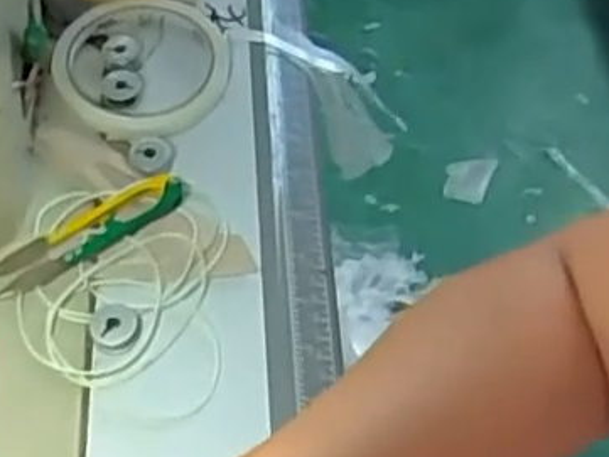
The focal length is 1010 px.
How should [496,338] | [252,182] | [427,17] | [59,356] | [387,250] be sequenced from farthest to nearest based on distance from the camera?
[427,17] > [387,250] > [252,182] > [59,356] > [496,338]

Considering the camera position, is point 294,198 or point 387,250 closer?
point 294,198

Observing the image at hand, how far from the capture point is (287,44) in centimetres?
58.1

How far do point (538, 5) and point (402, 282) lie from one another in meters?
0.530

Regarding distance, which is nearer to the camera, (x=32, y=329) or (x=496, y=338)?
(x=496, y=338)

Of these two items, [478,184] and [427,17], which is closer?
[478,184]

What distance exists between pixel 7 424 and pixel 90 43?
0.748ft

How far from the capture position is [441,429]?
342mm

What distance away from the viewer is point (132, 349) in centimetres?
46.4

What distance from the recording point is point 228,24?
0.574 meters

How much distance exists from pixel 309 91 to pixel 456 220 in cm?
84.8

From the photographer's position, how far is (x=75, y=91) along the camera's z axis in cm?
53.2

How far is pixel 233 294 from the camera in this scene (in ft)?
1.587

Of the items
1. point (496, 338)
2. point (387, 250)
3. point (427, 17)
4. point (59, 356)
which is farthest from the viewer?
point (427, 17)

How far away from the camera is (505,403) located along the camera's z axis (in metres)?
0.357

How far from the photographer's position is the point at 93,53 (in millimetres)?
560

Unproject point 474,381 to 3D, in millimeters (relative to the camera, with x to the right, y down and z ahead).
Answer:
(58, 52, 350)

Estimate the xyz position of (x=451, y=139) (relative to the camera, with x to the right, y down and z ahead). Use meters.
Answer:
(0.208, -0.127, 1.434)

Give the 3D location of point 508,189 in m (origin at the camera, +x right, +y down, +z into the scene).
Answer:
(0.284, -0.054, 1.412)

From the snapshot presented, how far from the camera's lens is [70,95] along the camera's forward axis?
532 millimetres

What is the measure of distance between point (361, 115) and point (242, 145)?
0.428 ft

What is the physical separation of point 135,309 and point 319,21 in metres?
1.165

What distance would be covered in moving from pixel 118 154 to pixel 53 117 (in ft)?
0.148
